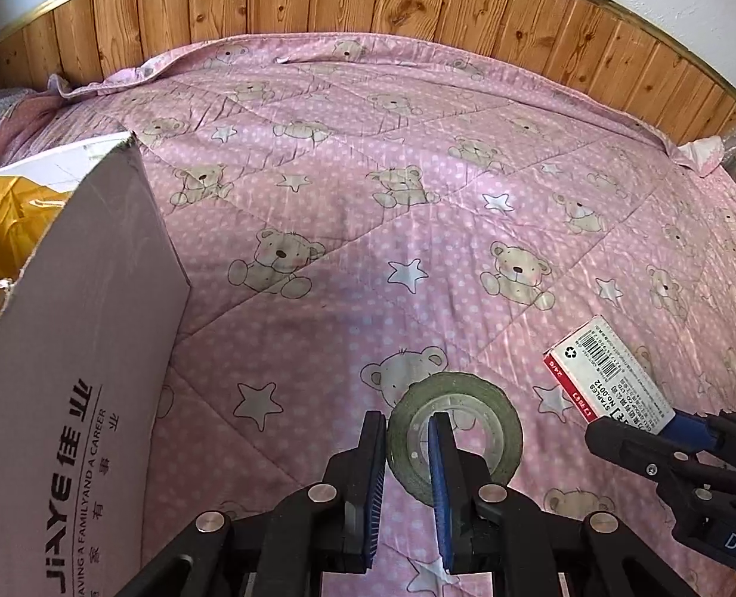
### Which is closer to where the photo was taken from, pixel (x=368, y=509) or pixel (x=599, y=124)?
pixel (x=368, y=509)

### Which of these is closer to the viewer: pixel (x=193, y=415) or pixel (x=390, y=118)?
pixel (x=193, y=415)

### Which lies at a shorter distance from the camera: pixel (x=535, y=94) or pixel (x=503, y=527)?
pixel (x=503, y=527)

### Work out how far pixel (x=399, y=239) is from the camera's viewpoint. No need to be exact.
11 inches

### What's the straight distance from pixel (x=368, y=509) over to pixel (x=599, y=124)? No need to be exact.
26 inches

